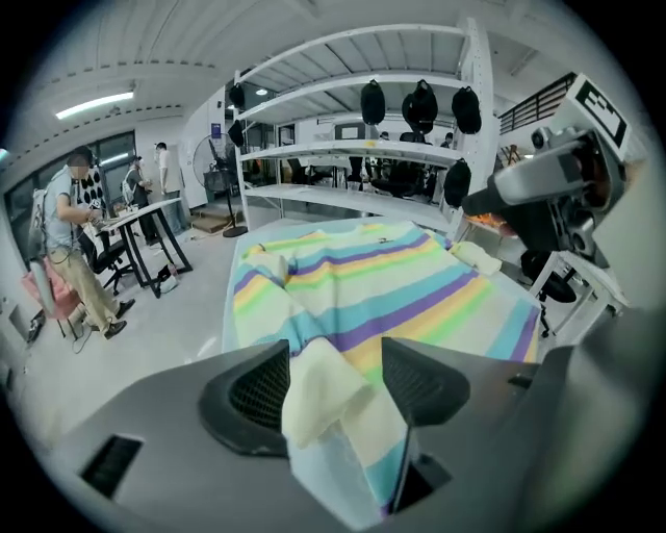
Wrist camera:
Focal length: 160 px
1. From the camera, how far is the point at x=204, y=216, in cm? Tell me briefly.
Somewhere near 269cm.
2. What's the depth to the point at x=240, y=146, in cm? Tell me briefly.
I'd estimate 120cm.
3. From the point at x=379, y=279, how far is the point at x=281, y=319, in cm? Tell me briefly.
Roughly 19cm in a straight line.
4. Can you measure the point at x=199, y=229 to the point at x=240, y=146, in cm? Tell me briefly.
Straight line: 202cm.
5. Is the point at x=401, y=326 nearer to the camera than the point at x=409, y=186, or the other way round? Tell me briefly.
I'd say the point at x=401, y=326.
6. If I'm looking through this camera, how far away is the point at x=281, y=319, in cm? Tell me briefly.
Roughly 17cm from the viewpoint.
